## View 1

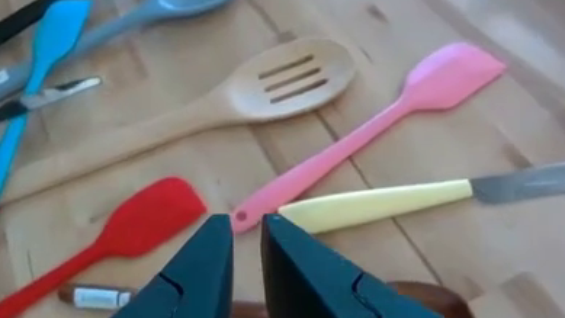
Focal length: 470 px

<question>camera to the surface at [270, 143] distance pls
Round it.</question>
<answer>About 31 centimeters.</answer>
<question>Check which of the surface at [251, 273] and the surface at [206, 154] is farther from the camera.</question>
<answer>The surface at [206, 154].</answer>
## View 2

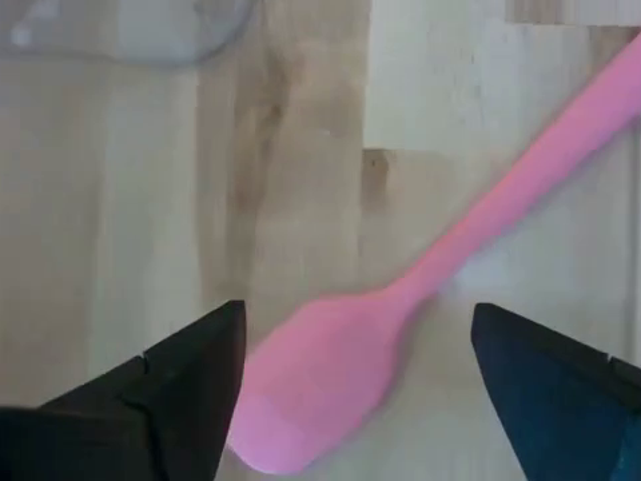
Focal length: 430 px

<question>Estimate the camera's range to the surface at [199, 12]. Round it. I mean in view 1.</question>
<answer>About 36 centimeters.</answer>
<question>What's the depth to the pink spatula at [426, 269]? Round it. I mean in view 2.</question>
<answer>About 14 centimeters.</answer>
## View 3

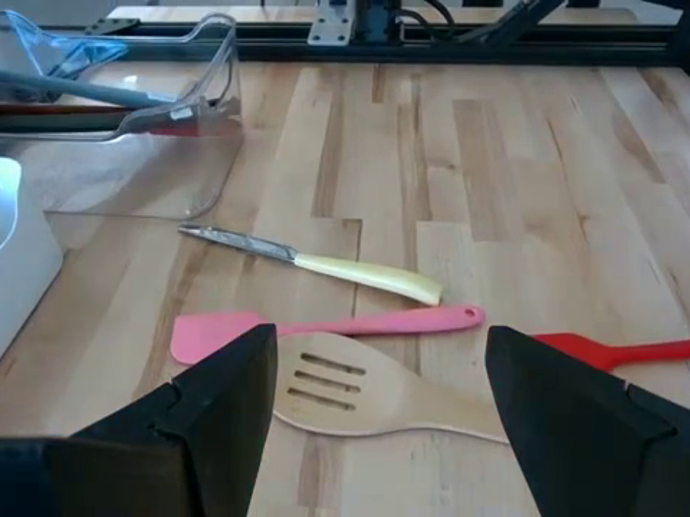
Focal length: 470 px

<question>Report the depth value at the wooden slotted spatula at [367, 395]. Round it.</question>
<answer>About 27 centimeters.</answer>
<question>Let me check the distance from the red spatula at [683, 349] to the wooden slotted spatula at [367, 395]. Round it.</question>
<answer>About 20 centimeters.</answer>
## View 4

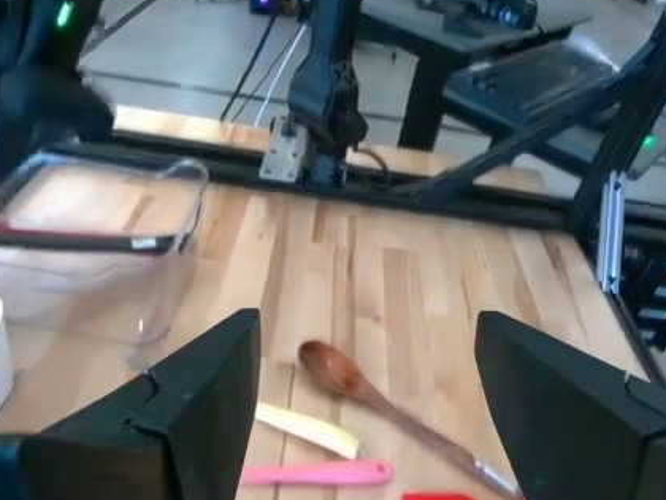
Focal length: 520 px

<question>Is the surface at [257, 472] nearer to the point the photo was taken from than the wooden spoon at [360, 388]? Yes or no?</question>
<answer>Yes.</answer>
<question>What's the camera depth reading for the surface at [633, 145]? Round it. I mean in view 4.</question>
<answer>About 63 centimeters.</answer>
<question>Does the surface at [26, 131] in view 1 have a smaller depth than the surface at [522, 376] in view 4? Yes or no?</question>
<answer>No.</answer>
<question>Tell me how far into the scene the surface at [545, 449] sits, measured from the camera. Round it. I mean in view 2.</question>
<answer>About 8 centimeters.</answer>
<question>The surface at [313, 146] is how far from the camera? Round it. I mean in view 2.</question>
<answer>About 14 centimeters.</answer>
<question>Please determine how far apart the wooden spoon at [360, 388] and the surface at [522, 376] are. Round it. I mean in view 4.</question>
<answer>About 38 centimeters.</answer>
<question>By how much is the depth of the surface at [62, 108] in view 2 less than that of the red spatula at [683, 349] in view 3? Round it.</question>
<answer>14 centimeters.</answer>
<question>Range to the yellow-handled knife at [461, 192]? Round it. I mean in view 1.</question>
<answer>About 28 centimeters.</answer>
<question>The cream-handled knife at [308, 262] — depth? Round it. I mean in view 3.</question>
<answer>About 34 centimeters.</answer>
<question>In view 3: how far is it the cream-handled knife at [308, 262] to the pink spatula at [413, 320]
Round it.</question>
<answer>About 9 centimeters.</answer>
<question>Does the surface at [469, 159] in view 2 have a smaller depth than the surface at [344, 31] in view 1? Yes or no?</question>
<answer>Yes.</answer>
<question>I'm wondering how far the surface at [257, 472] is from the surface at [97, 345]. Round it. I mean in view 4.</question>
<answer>About 19 centimeters.</answer>
